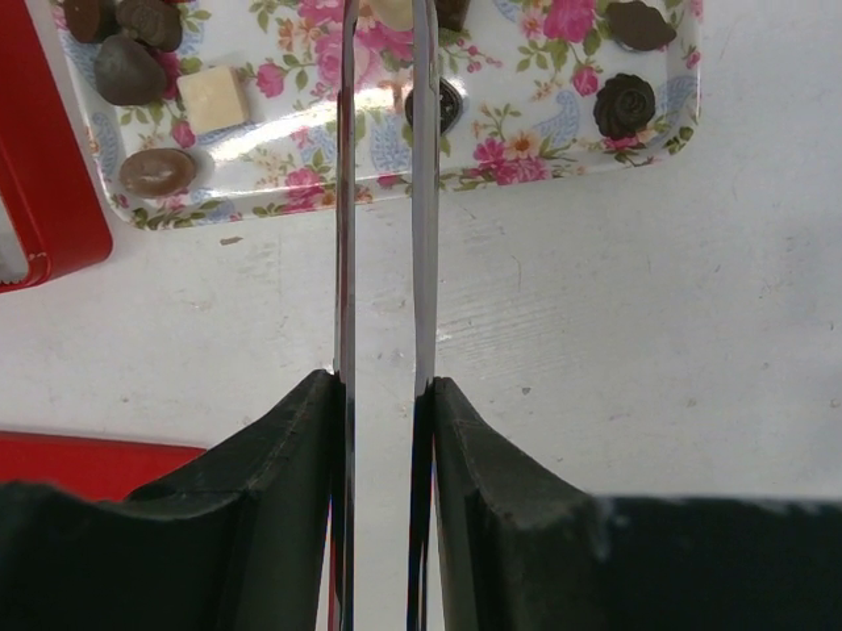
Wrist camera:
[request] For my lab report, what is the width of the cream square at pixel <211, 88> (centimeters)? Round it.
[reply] 3
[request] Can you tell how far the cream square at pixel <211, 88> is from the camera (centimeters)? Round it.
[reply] 27
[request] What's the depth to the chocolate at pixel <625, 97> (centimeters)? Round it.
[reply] 26
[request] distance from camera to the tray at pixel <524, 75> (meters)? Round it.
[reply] 0.27
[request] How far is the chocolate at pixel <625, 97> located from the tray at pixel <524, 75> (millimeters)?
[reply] 49
